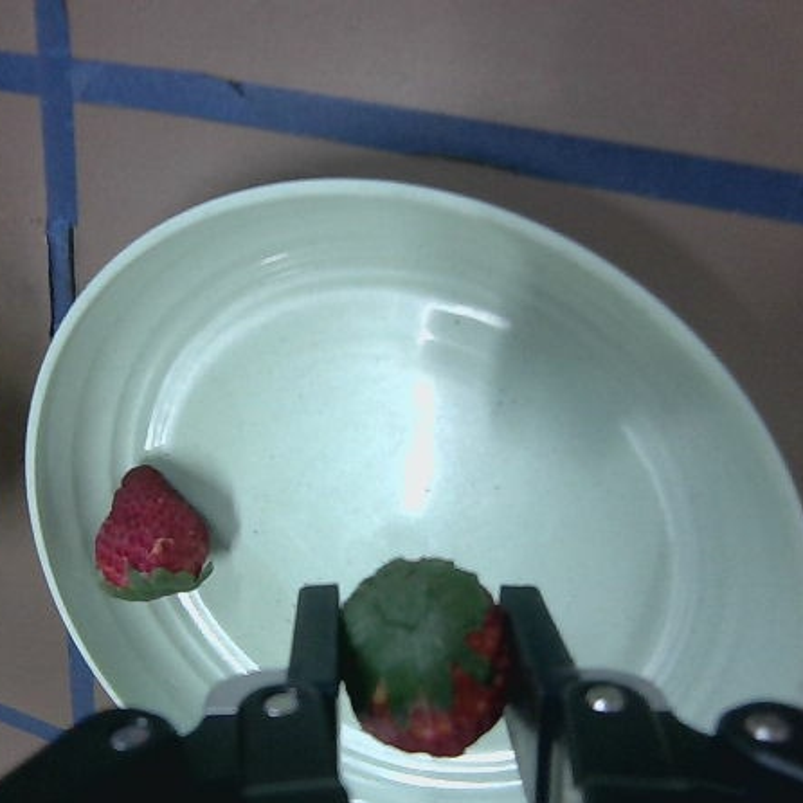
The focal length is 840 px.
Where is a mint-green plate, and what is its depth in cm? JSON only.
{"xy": [618, 451], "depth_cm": 18.8}
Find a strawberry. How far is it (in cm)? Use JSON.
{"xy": [424, 652], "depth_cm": 12.8}
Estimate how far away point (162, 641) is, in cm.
25.5
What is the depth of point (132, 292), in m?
0.200
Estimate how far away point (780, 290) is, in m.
0.172
